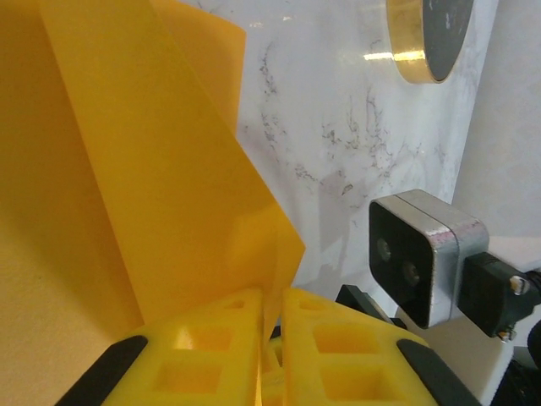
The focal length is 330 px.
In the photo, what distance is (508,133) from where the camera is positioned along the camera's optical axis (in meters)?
0.535

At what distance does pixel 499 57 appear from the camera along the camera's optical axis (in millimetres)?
540

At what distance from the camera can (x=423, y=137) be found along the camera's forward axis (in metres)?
0.327

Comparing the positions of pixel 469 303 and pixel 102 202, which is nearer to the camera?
pixel 102 202

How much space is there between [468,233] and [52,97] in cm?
12.5

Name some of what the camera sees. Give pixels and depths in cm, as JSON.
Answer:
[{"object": "creased layers", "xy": [168, 169], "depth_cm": 8.8}]

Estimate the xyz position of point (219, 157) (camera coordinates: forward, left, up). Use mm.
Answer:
(89, 13, 12)

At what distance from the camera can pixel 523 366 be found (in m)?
0.165

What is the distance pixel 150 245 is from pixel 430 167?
0.360 metres

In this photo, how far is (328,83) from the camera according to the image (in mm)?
166

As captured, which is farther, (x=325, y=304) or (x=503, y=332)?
(x=503, y=332)

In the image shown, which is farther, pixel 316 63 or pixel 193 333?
pixel 316 63

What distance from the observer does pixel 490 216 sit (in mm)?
550

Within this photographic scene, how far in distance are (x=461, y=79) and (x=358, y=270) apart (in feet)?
1.014

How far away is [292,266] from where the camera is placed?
0.099 meters

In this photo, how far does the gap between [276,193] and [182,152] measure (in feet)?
0.229

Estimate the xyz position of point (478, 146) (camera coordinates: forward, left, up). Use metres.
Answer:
(0.559, -0.356, 0.093)

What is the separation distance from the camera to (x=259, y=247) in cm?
9.4
